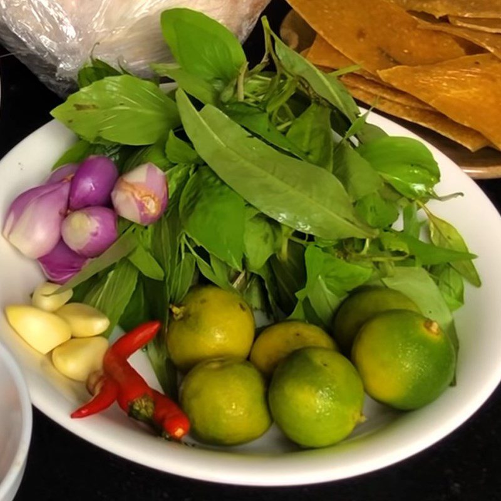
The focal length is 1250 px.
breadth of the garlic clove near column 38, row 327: 16 mm
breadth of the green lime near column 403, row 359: 43 mm
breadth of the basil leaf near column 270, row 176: 25 mm
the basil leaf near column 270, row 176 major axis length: 102 mm
